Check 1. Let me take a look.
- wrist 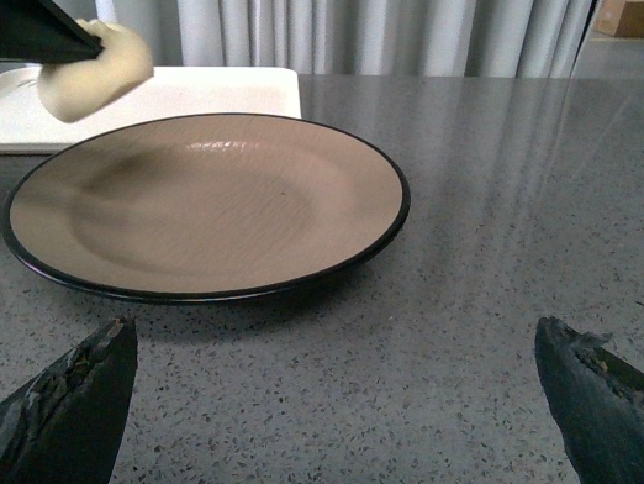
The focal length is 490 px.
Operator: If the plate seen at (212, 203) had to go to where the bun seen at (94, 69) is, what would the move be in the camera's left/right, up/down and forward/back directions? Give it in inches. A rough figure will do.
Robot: 2 inches to the left; 3 inches up; 3 inches back.
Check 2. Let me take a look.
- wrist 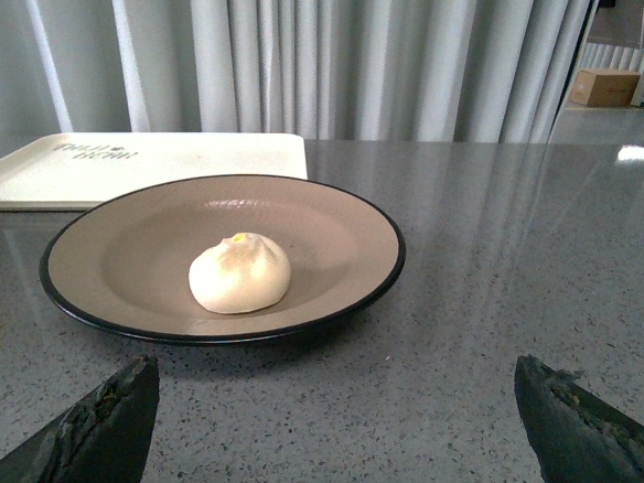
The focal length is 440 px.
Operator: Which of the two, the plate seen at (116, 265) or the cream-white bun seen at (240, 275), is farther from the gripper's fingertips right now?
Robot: The plate.
